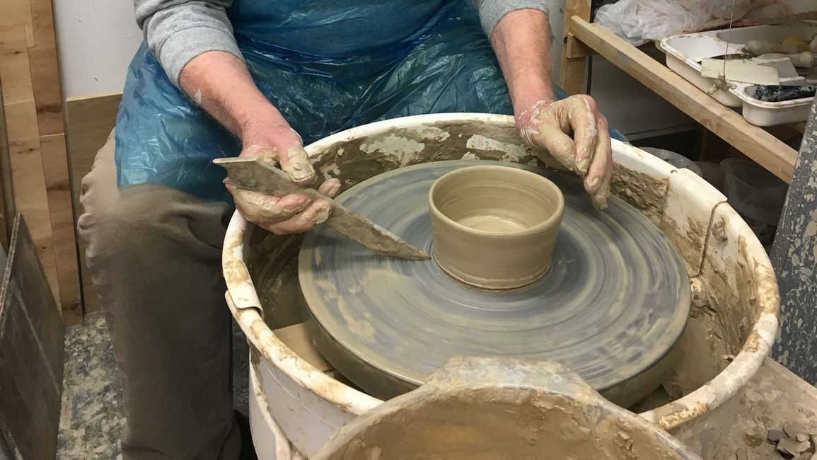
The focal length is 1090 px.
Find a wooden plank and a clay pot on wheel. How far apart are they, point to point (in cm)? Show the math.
Wooden plank: pixel (690, 99), depth ≈ 122.5 cm
Clay pot on wheel: pixel (495, 226), depth ≈ 95.2 cm
Gap across the image ≈ 27.9 cm
Depth gap = 122.5 - 95.2 = 27.3 cm
Straight-line distance = √(gap across the image² + depth gap²) = √(27.9² + 27.3²) = 39.0 cm
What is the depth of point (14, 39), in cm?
124.5
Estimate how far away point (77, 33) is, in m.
1.306
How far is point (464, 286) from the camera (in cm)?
87.8
